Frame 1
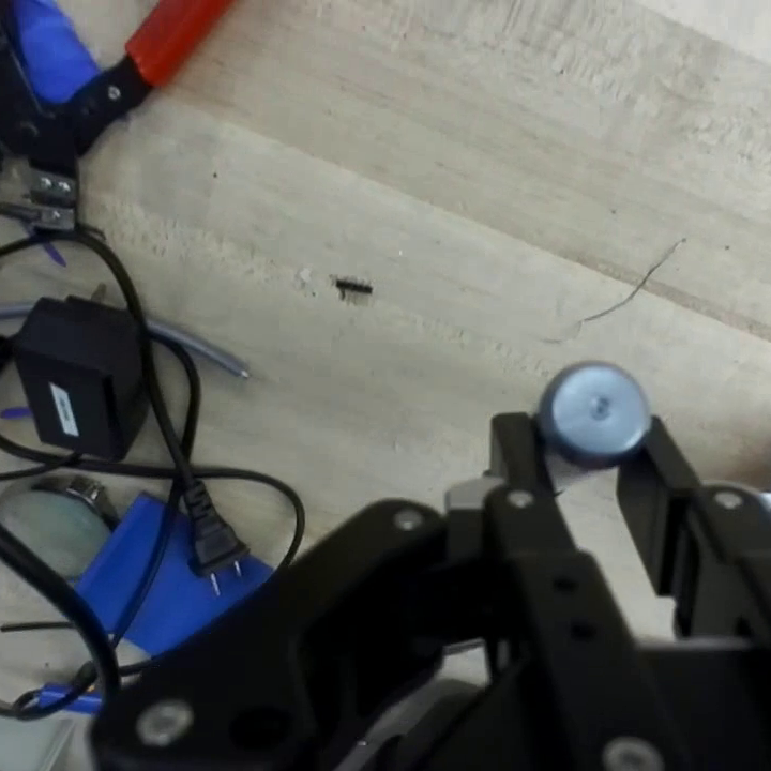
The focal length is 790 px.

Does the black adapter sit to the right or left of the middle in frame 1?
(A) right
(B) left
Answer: (B)
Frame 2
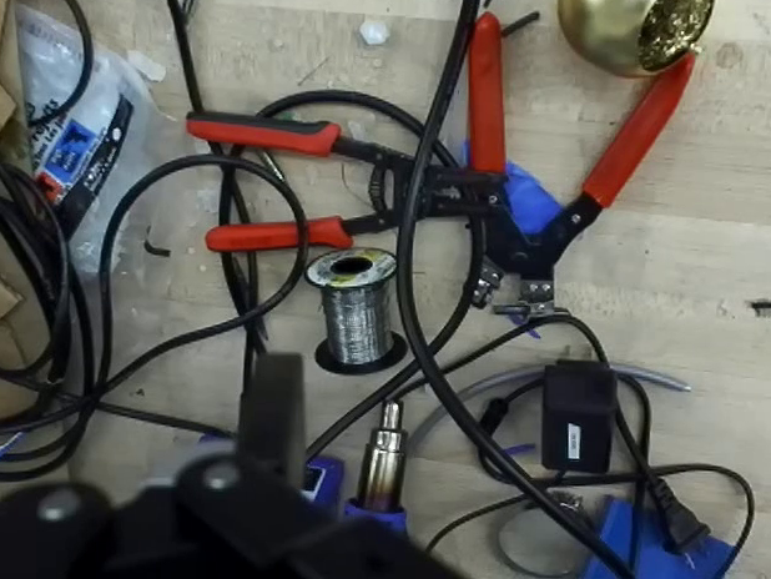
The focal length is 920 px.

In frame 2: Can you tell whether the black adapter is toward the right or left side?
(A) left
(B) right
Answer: (B)
